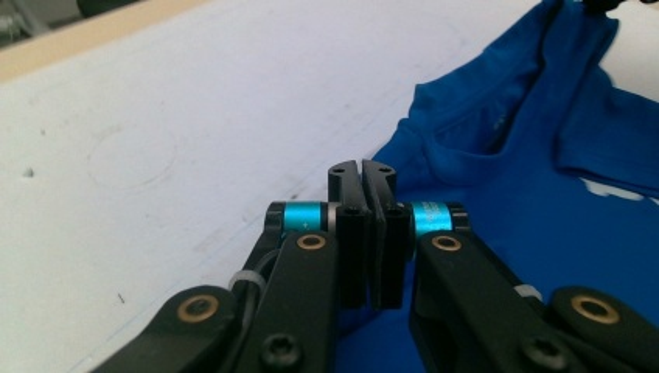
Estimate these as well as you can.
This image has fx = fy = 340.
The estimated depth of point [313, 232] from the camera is 7.8 centimetres.
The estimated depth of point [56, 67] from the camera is 24.3 centimetres.
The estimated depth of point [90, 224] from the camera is 17.3 centimetres.
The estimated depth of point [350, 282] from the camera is 8.8 centimetres.
